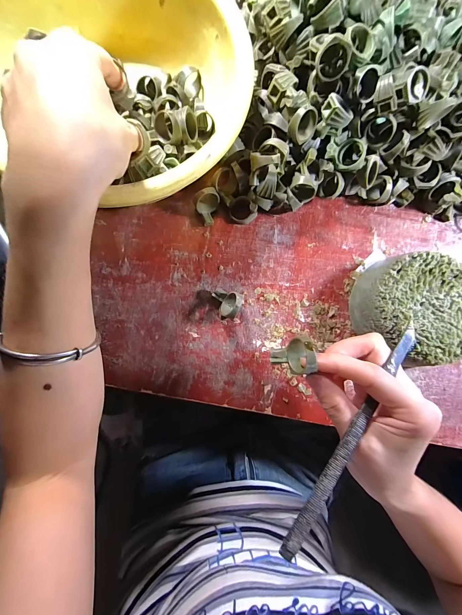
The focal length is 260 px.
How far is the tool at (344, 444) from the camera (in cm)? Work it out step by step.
Edges: (414, 329), (284, 559)
True span across the view ~ 16.7 cm
Apparent span = sqrt((414 - 284)**2 + (559 - 329)**2) = 264 px
Depth = focal length * true span / apparent span = 260 * 16.7 / 264 = 16.4 cm
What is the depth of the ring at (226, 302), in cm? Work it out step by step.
Edges: (211, 296), (243, 296)
True span across the view ~ 3.0 cm
Apparent span = 243 - 211 = 32 px
Depth = focal length * true span / apparent span = 260 * 3.0 / 32 = 24.4 cm
